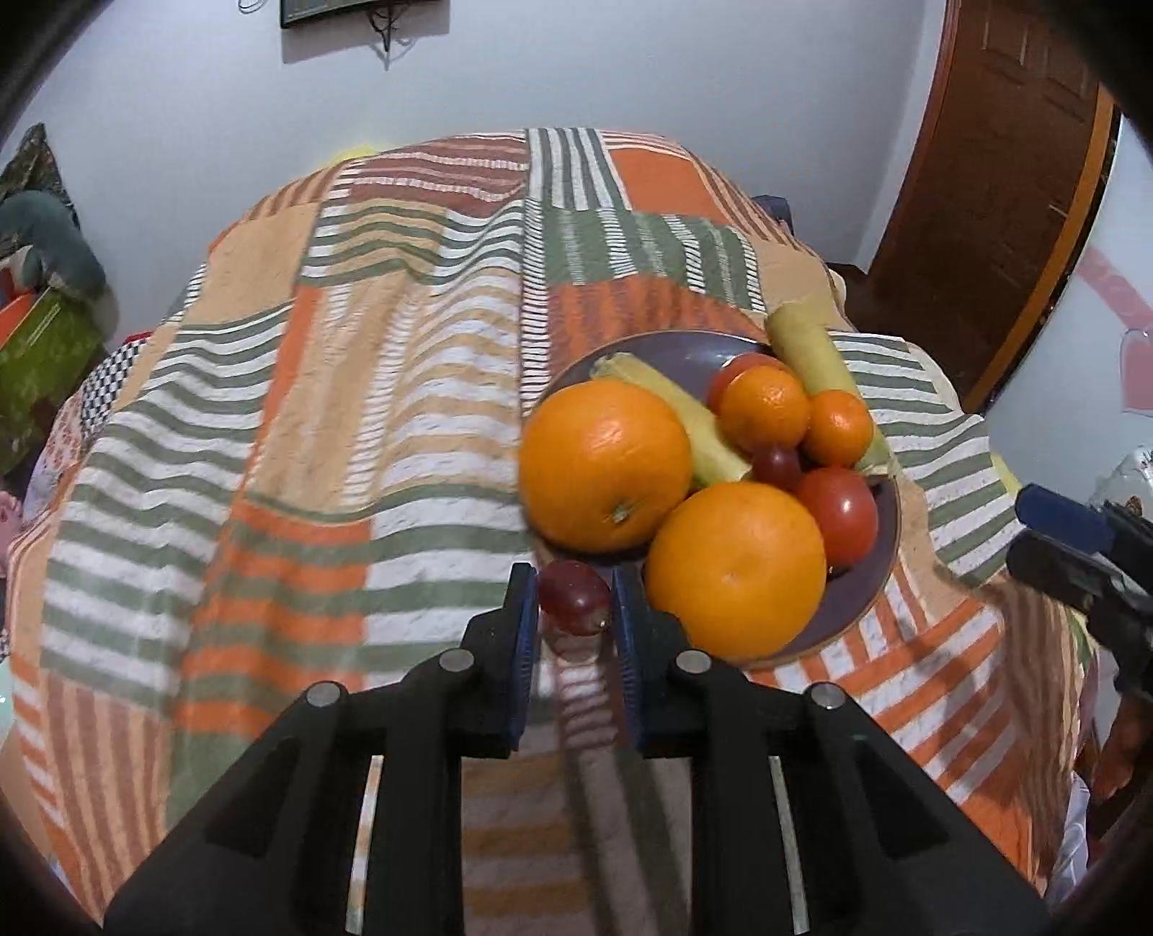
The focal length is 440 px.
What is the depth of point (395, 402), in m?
0.232
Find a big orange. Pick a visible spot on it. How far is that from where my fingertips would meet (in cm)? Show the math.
Where the fingertips would meet: at (577, 580), depth ~ 13.1 cm
Big orange: at (606, 456), depth ~ 14.4 cm
Forward = object depth - fingertip depth = 14.4 - 13.1 = 1.3 cm
Right of the fingertips ~ 1.0 cm
Down from the fingertips ~ -3.7 cm
Distance = sqrt(forward**2 + right**2 + down**2) = sqrt(1.3**2 + 1.0**2 + (-3.7)**2) = 4.0 cm
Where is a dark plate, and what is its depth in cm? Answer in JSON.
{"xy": [686, 358], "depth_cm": 24.7}
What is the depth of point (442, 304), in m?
0.277
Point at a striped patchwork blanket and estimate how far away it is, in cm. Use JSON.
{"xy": [290, 498], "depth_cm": 18.4}
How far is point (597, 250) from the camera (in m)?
0.330
